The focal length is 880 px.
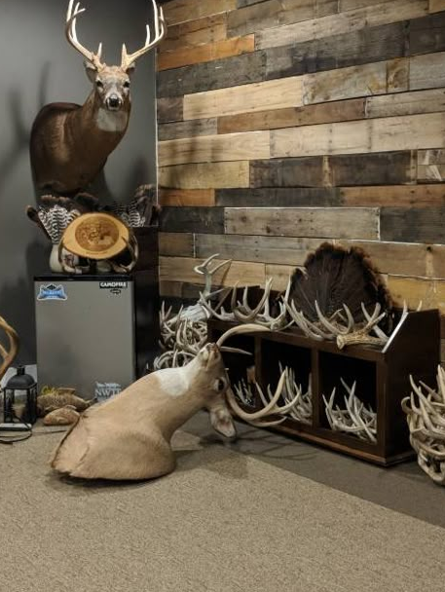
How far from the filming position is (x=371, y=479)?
3.68 m

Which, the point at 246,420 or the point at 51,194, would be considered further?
the point at 51,194

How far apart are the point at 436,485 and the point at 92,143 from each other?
2.64 m

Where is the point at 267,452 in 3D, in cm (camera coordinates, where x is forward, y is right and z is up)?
(407, 21, -71)

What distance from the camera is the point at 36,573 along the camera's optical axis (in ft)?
9.28

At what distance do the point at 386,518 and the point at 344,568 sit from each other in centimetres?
46

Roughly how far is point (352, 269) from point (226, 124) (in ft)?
4.48

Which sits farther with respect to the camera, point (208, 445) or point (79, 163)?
point (79, 163)

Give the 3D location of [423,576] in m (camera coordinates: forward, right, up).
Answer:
(2.79, 0.63, -0.87)

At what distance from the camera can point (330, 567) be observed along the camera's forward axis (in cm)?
287

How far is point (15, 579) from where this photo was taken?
2.79 meters

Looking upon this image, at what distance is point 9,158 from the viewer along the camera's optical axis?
5031 mm

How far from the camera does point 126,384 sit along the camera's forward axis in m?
4.77

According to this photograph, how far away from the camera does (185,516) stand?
129 inches

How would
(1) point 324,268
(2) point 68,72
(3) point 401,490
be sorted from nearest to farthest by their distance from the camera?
1. (3) point 401,490
2. (1) point 324,268
3. (2) point 68,72

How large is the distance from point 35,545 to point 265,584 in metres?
0.82

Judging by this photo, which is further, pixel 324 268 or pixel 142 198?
pixel 142 198

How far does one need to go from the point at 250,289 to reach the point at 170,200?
1.02 metres

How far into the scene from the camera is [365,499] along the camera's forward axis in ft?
11.3

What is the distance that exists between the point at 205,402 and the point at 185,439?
0.39 m

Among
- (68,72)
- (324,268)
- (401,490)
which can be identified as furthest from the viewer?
(68,72)

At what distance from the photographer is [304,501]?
11.3 feet

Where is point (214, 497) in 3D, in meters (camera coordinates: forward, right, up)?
(3.49, -0.03, -0.79)
